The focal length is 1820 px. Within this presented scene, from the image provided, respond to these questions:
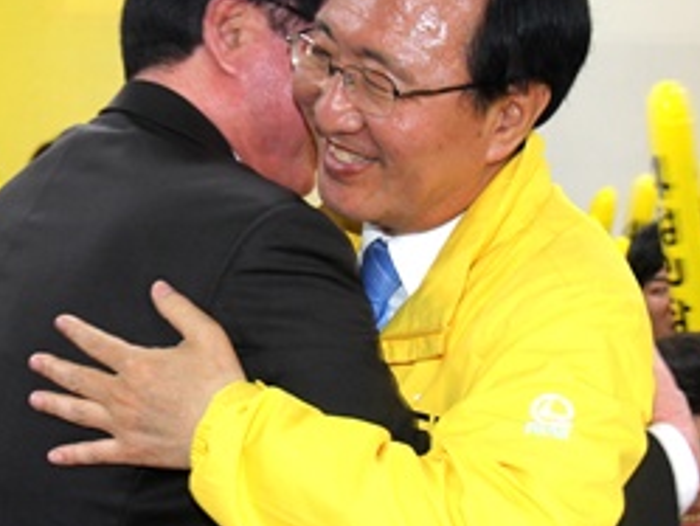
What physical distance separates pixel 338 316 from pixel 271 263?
64mm

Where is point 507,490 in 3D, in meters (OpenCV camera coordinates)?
(0.11, 0.16, 1.28)

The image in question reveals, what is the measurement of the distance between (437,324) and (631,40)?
17.9ft

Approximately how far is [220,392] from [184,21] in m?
0.39

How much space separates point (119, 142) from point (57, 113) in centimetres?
459

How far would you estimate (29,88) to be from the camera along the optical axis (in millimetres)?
5924

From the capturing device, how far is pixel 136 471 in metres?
1.36

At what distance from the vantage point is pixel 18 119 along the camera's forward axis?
233 inches

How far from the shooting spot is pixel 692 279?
3.32 metres

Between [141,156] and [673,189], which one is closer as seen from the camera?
[141,156]

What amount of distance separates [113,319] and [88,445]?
10 centimetres

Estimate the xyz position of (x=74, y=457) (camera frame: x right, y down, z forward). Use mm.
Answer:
(-203, 143, 1337)

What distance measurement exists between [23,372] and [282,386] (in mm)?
203

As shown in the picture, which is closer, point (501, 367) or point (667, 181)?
point (501, 367)

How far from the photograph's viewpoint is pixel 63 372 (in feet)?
4.40

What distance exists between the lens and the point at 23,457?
1.37 meters

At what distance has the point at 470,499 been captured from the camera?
128 cm

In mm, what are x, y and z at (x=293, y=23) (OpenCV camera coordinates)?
(-48, -205, 1564)

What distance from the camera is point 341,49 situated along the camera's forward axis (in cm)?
148

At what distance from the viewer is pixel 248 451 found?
1.28 meters

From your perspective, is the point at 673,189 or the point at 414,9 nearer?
the point at 414,9
